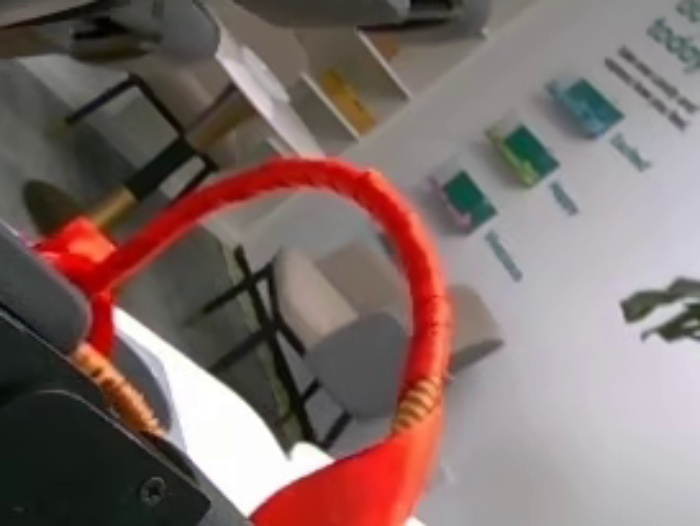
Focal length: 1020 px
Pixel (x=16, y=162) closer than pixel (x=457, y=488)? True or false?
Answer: true
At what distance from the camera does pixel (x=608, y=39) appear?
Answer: 3.79m
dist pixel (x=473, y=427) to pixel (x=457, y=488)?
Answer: 0.20m
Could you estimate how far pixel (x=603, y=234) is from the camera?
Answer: 3.36m
